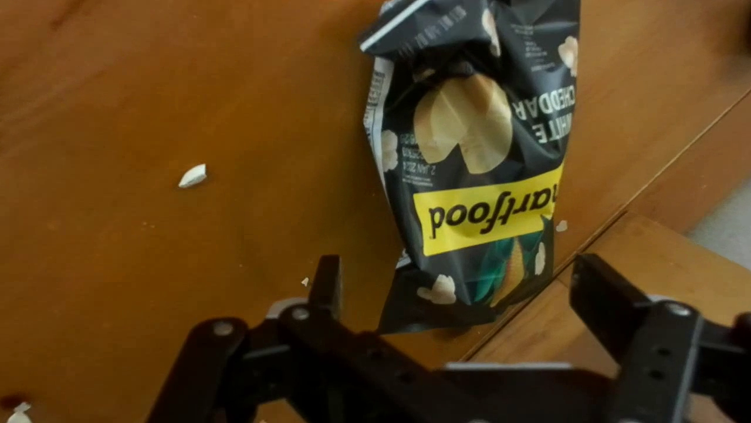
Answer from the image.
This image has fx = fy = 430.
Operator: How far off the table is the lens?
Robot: approximately 18.4 cm
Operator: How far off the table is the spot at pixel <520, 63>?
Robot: approximately 3.1 cm
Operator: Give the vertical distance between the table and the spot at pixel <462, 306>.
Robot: approximately 3.9 cm
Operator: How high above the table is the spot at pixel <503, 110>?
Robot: approximately 3.6 cm
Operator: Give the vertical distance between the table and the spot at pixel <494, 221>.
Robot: approximately 3.8 cm
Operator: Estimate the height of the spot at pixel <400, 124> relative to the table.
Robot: approximately 1.9 cm
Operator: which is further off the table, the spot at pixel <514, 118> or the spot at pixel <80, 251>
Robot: the spot at pixel <514, 118>
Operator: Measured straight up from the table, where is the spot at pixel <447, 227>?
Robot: approximately 3.4 cm
